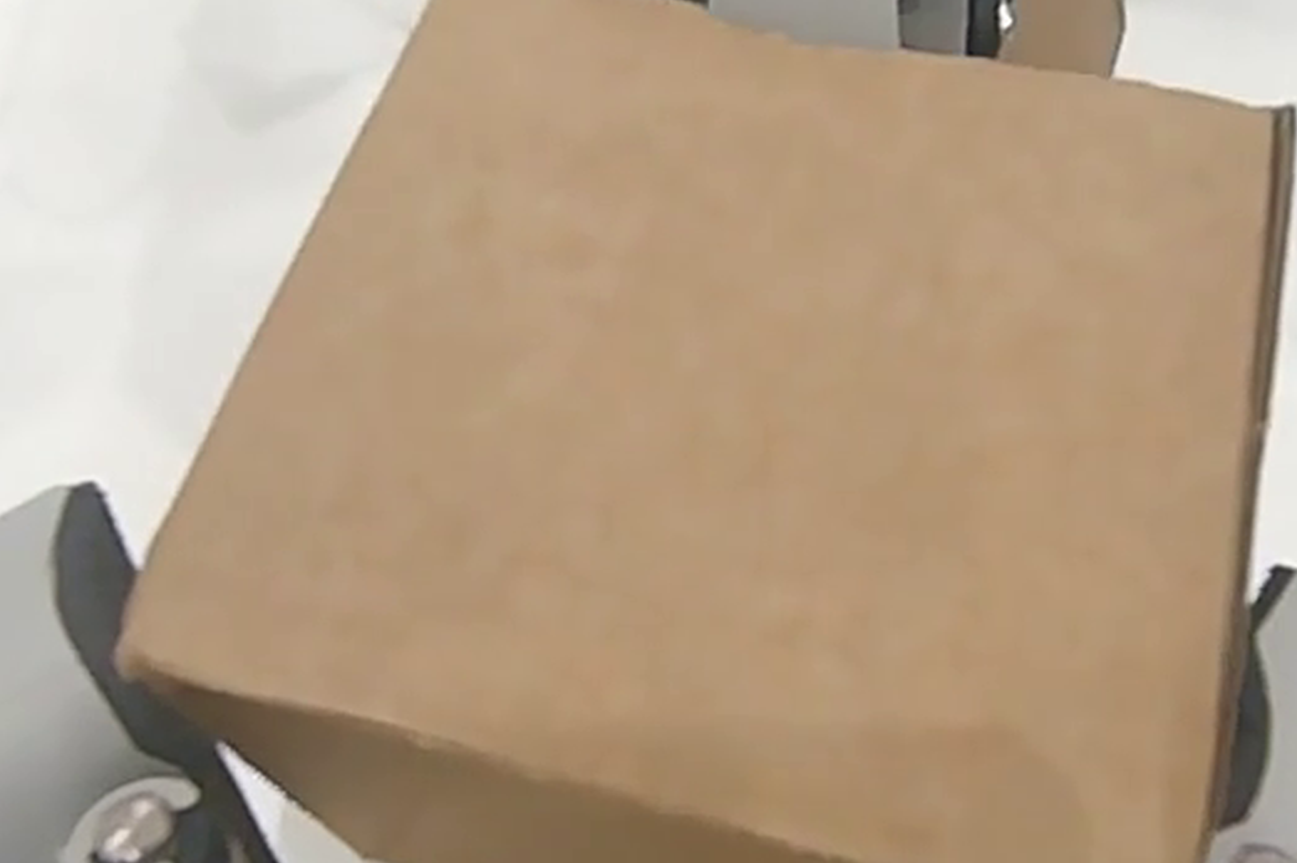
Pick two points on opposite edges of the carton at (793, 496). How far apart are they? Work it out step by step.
True span ≈ 8.1 cm
Edges: (233, 380), (1236, 589)
Span in pixels = √((1236 - 233)² + (589 - 380)²) = 1025 px
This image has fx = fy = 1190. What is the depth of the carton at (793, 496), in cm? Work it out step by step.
Distance from the camera = focal length × true span / span in pixels = 1190 × 8.1 / 1025 = 9.4 cm
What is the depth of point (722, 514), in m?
0.091
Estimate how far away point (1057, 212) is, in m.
0.104
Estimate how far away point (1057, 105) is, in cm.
10.9
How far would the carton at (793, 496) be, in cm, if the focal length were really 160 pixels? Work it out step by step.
Distance from the camera = focal length × true span / span in pixels = 160 × 8.1 / 1025 = 1.3 cm
